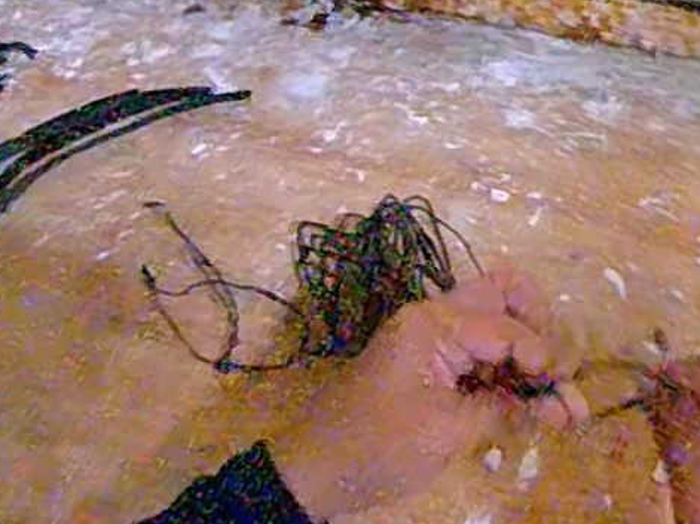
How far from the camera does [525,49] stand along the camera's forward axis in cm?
57.8

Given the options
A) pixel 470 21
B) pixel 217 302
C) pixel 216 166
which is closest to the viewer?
pixel 217 302

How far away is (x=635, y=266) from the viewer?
1.535ft

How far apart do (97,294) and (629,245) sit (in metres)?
0.302

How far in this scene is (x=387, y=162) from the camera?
0.531 metres

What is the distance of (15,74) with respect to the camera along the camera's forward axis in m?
0.578

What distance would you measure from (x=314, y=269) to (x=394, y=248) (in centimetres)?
4.7

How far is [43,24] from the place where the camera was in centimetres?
62.6

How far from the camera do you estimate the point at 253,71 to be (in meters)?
0.591

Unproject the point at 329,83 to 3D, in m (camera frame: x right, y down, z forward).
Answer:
(-0.015, -0.128, 0.580)

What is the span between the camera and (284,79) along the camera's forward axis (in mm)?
585

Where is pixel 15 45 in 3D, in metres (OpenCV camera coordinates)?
(-0.240, -0.158, 0.595)

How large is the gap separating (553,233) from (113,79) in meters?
0.323

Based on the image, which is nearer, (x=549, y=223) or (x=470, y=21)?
(x=549, y=223)

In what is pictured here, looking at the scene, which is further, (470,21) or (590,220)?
(470,21)

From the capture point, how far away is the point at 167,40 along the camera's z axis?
1.995 ft

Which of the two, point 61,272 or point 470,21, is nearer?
point 61,272

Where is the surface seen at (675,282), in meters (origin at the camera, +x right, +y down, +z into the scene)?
(0.182, 0.011, 0.458)

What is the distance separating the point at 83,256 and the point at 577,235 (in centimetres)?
28.6

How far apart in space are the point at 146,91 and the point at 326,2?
6.00 inches

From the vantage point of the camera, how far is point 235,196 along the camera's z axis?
52.3cm

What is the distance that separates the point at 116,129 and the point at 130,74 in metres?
0.053

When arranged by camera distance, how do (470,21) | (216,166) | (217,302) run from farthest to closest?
(470,21), (216,166), (217,302)
